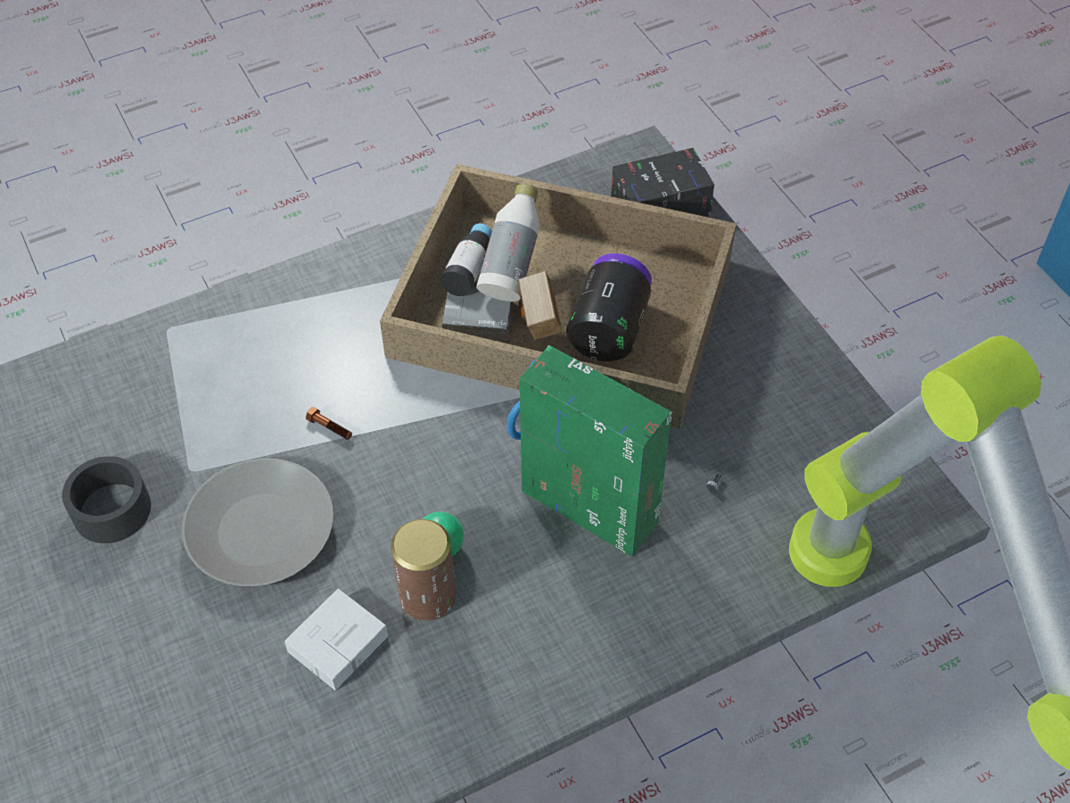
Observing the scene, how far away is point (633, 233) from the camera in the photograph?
1.946 meters

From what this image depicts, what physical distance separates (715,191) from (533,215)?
1213mm

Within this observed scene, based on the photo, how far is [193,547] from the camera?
1652 mm

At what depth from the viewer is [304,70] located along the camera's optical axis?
3.217 metres

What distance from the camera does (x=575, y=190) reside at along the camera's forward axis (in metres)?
1.927

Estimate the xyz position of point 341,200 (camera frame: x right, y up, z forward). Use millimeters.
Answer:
(-411, 426, 2967)

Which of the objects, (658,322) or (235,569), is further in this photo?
(658,322)

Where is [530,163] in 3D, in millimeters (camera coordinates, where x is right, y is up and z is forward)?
(-11, 515, 3031)

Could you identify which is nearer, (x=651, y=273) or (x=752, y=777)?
(x=651, y=273)

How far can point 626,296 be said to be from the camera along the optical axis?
1.796m

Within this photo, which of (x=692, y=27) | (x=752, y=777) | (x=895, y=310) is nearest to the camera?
(x=752, y=777)

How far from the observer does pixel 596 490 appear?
5.272 feet

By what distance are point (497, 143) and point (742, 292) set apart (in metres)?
1.282

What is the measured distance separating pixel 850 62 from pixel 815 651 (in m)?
1.519

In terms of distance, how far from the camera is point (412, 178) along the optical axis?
3005 millimetres

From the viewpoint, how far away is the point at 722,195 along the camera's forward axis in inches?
116.92

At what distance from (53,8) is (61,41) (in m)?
0.131
